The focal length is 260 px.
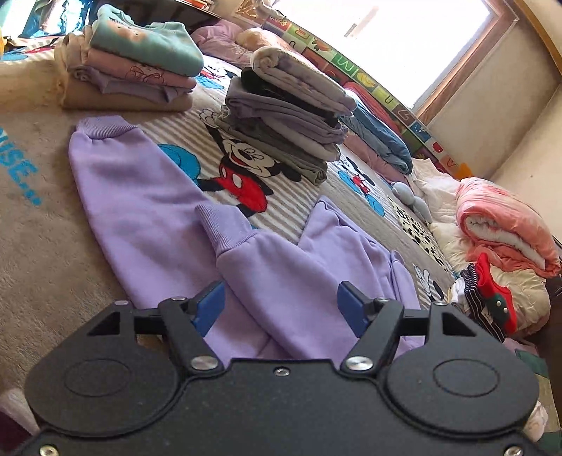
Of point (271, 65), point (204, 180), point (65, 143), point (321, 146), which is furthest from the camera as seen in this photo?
point (321, 146)

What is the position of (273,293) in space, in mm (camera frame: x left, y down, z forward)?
(8, 57, 216)

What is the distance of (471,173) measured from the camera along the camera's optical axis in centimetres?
160.3

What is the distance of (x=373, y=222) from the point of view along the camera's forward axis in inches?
23.45

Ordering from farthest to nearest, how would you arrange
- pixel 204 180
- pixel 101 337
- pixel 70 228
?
pixel 204 180 > pixel 70 228 > pixel 101 337

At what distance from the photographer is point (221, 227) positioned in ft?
0.738

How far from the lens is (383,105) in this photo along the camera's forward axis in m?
1.502

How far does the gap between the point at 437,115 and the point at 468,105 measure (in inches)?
11.07

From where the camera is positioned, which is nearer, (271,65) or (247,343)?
(247,343)

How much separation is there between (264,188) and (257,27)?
62.18 inches

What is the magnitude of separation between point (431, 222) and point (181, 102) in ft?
3.775

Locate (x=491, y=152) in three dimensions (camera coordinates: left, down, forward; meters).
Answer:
(-1.631, -0.574, 1.505)

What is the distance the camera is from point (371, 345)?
0.066m

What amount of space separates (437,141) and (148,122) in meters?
1.839

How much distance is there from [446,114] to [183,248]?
1944 millimetres

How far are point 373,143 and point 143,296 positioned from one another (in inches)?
51.17

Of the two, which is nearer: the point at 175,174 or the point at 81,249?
the point at 81,249

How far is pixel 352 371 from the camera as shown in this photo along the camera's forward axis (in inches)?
2.21

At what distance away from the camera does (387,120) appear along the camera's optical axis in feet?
4.770

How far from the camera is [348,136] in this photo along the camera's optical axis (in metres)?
1.203

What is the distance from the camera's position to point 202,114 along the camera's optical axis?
45.9 cm

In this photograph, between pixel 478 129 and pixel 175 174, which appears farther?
pixel 478 129

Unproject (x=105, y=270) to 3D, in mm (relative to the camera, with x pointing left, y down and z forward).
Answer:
(131, 33, 160)
